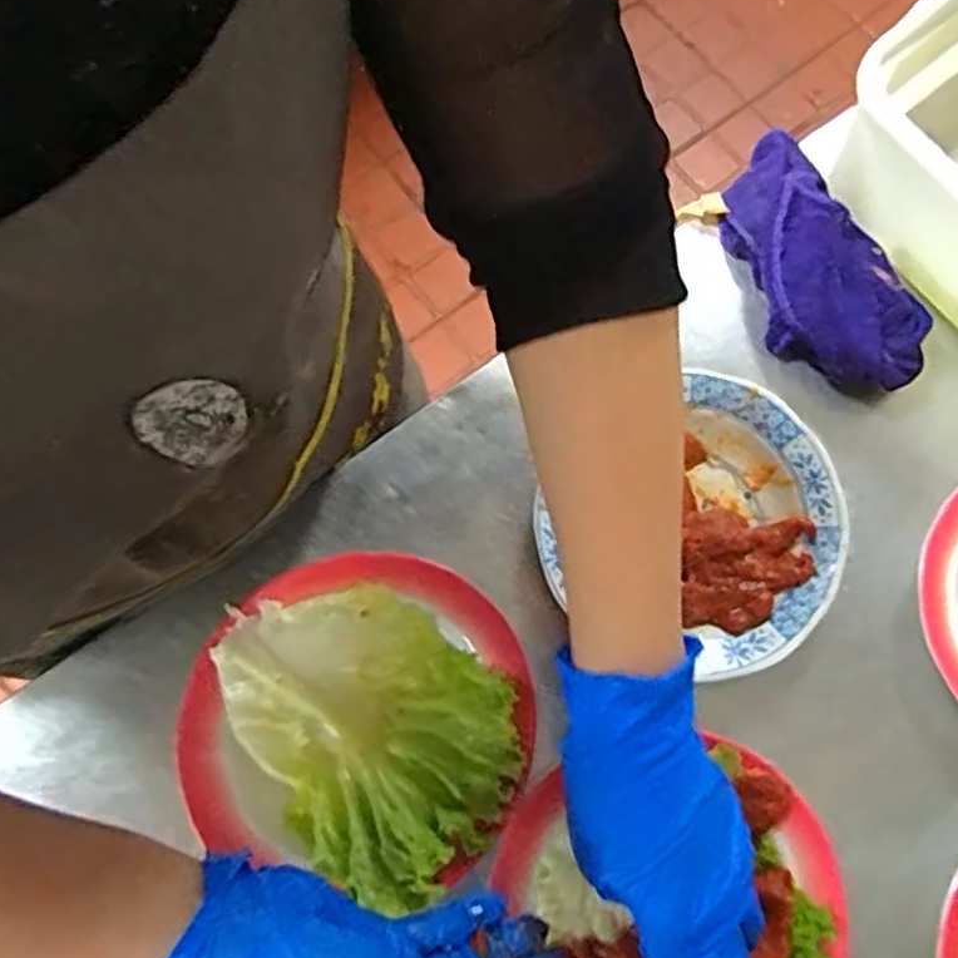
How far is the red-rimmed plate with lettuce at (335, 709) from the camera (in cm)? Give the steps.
Endpoints: (178, 728), (537, 728)
Actual size: about 18.1 cm
Size in the image = 537 - 178 = 359 px
Focal length: about 850 px
Distance from the camera = focal length * actual size / size in the image = 850 * 18.1 / 359 = 42.9 cm
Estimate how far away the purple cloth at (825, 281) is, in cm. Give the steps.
Endpoints: (732, 182), (897, 391)
Actual size: about 16.4 cm
Size in the image = sqrt((897 - 732)^2 + (391 - 182)^2) = 266 px
Distance from the camera = focal length * actual size / size in the image = 850 * 16.4 / 266 = 52.4 cm
